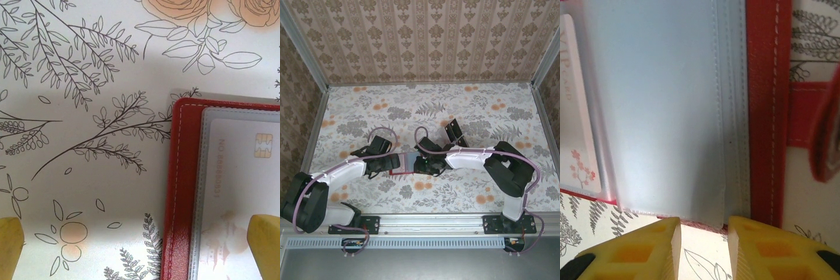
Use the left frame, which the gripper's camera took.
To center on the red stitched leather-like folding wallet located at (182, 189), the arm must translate right.
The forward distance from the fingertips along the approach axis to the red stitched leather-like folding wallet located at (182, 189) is 18 mm.
